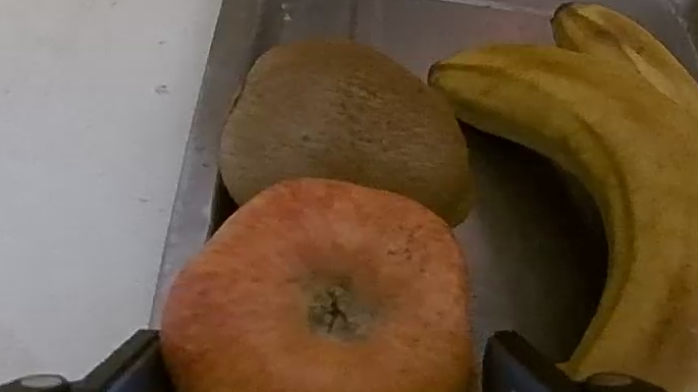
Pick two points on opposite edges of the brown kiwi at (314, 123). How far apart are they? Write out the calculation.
Physical span ~ 6.1 cm
Endpoints: (230, 116), (463, 137)
Span in pixels = sqrt((463 - 230)**2 + (137 - 116)**2) = 234 px
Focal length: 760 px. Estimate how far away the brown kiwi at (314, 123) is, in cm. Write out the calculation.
Depth = focal length * physical span / span in pixels = 760 * 6.1 / 234 = 19.8 cm
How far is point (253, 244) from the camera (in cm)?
13.5
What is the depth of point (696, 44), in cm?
29.0
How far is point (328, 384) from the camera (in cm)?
12.4
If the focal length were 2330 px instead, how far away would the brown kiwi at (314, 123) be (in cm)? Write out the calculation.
Depth = focal length * physical span / span in pixels = 2330 * 6.1 / 234 = 60.7 cm
